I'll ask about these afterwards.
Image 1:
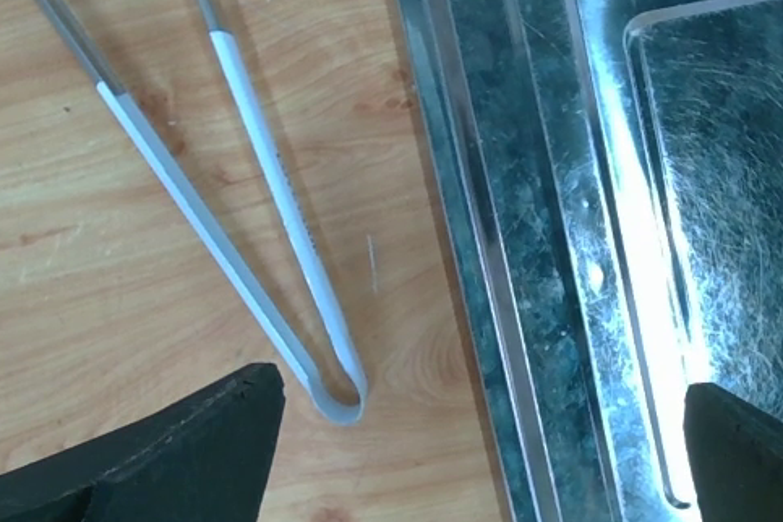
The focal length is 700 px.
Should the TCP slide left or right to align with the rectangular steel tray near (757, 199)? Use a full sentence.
To reach the rectangular steel tray near (757, 199), the hand has to go right.
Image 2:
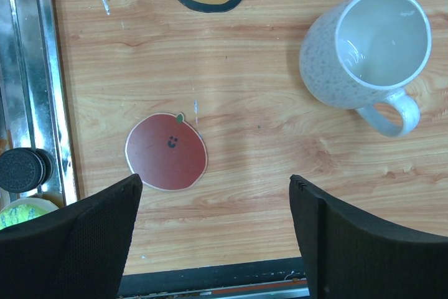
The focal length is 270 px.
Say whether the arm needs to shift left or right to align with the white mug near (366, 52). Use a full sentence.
Compared with the jaws, the white mug near (366, 52) is off to the right.
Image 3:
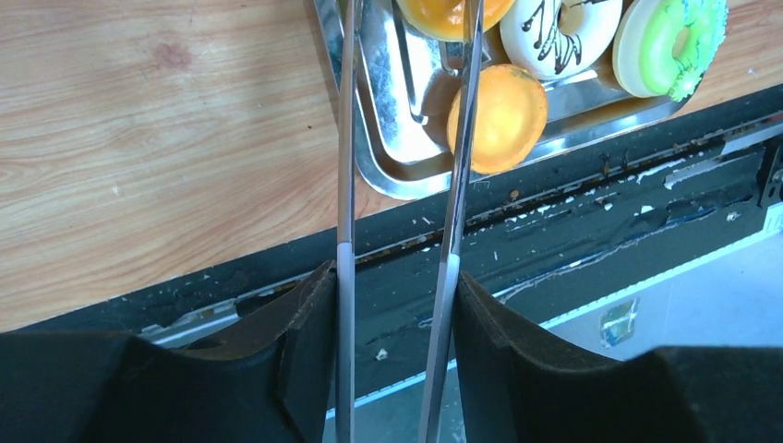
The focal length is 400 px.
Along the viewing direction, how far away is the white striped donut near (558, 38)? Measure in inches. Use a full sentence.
The depth of the white striped donut near (558, 38) is 8.3 inches.
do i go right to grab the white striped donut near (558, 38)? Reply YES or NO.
YES
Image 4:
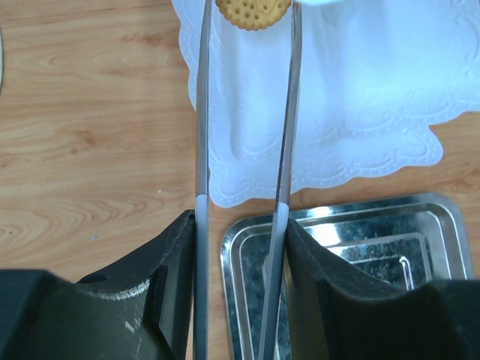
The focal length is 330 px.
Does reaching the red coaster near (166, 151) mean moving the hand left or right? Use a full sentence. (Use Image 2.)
Measured against the claw, the red coaster near (166, 151) lies left.
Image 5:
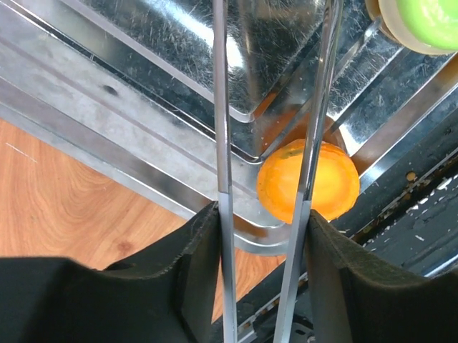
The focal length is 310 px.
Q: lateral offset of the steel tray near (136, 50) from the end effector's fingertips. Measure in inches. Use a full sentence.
Measured left/right from the fingertips, the steel tray near (136, 50) sits 3.0 inches to the left.
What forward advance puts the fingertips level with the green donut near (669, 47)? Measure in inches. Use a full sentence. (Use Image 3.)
The forward offset of the green donut near (669, 47) from the gripper's fingertips along the gripper's axis is 6.0 inches.
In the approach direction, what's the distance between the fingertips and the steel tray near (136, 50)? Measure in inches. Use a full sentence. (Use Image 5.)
The steel tray near (136, 50) lies ahead of the gripper tips, along the gripper axis, by 3.3 inches.
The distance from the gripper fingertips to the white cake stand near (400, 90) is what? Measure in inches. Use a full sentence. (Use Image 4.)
Measured at the fingertips, my distance to the white cake stand near (400, 90) is 6.2 inches.
